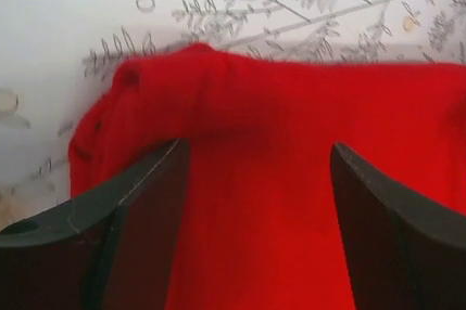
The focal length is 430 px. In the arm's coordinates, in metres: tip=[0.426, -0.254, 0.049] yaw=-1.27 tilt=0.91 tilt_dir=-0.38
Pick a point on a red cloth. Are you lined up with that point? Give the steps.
Red cloth: at (260, 286)
Going straight down, the gripper lands at: (228, 137)
Error right in the picture: about 0.014 m
Error up in the picture: about -0.070 m
Picture right, in the arm's axes = (cos(yaw), sin(yaw)) = (cos(-1.27), sin(-1.27)) = (0.296, -0.955)
Picture up, in the arm's axes = (-sin(yaw), cos(yaw)) = (0.955, 0.296)
Move = error right * picture right + error up * picture up = 0.014 * (0.296, -0.955) + (-0.070) * (0.955, 0.296) = (-0.063, -0.034) m
Target = tip + move = (0.426, -0.254) + (-0.063, -0.034) = (0.363, -0.288) m
Distance to move = sqrt((-0.063)^2 + (-0.034)^2) = 0.072 m
Lined up (within 0.02 m)? 0.072 >= 0.02, so no
